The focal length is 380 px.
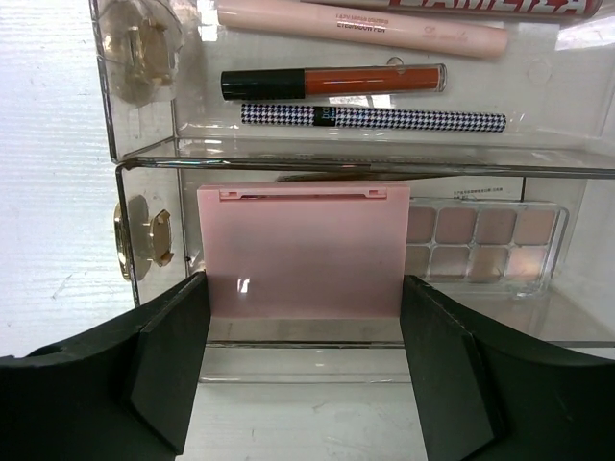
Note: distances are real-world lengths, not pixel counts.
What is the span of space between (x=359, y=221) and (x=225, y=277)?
0.053m

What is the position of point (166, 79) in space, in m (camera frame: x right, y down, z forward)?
(-0.059, -0.064, 0.161)

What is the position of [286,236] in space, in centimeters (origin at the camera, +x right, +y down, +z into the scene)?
(-0.6, 0.3, 13.4)

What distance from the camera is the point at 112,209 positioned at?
0.670 feet

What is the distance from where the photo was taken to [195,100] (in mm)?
183

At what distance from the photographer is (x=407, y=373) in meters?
0.248

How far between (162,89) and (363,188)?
0.326 ft

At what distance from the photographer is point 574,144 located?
0.196 meters

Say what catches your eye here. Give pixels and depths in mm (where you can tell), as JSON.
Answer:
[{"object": "palette", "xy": [480, 245], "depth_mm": 195}, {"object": "acrylic box", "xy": [143, 158]}, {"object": "pink square", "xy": [304, 240], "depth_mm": 134}]

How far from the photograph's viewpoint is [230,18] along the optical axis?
165 mm

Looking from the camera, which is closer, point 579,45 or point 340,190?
point 340,190

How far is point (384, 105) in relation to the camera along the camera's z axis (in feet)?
0.607

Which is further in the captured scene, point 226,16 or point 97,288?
point 97,288

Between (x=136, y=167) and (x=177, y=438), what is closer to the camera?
(x=177, y=438)

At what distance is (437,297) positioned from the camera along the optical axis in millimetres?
113

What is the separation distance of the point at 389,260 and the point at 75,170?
168 mm

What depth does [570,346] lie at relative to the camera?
6.72 inches
